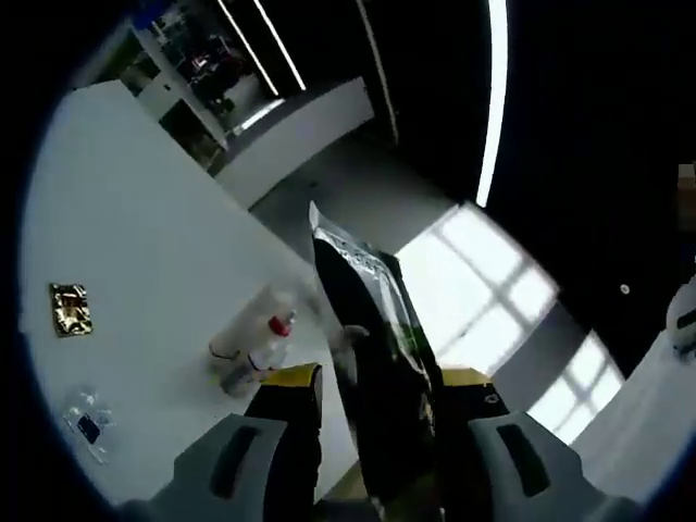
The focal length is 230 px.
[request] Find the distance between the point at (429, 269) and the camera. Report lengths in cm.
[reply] Close to 245.1 centimetres.
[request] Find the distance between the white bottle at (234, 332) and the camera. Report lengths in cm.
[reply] Close to 25.5 centimetres.
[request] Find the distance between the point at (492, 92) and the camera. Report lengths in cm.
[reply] Close to 114.9 centimetres.
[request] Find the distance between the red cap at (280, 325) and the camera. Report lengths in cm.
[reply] Close to 30.7 centimetres.
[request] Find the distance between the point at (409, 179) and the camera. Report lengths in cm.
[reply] Close to 291.4 centimetres.
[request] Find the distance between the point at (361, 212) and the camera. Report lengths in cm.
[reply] Close to 283.6 centimetres.
